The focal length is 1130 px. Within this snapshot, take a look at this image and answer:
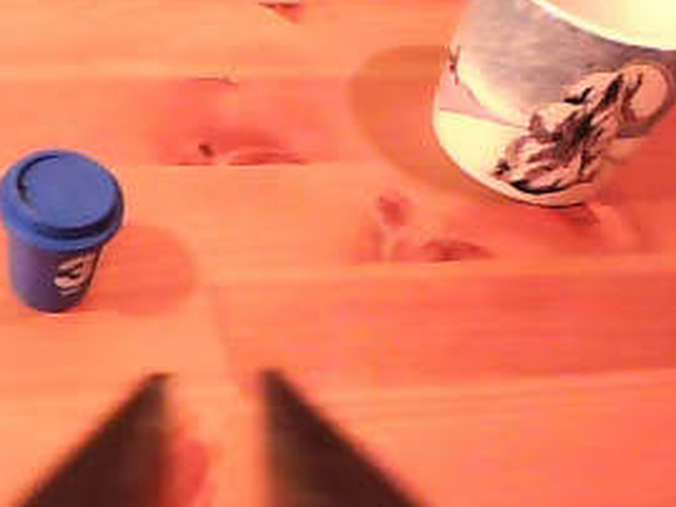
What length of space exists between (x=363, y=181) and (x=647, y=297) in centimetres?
10.3

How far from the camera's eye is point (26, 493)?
296 millimetres

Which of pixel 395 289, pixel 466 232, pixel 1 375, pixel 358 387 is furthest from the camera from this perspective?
pixel 466 232

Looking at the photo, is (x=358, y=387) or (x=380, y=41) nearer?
(x=358, y=387)

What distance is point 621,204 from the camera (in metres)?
0.440

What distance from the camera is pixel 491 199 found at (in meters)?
0.423

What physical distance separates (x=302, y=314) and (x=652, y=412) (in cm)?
11.2

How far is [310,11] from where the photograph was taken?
1.539 feet

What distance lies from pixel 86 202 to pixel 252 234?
80 mm

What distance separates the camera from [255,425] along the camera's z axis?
13.09 inches

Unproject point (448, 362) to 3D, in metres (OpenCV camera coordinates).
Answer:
(0.034, 0.034, 0.368)

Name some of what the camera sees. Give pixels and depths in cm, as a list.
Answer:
- cup (584, 48): 36.9 cm
- capsule (61, 227): 30.3 cm

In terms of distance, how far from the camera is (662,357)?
0.395m

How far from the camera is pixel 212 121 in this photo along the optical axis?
40.9 centimetres

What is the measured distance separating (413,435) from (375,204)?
0.092 metres

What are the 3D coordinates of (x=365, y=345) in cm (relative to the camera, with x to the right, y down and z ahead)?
(0.8, 2.8, 36.3)

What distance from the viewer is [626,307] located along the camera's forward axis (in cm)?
40.6

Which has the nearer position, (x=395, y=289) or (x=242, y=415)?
(x=242, y=415)
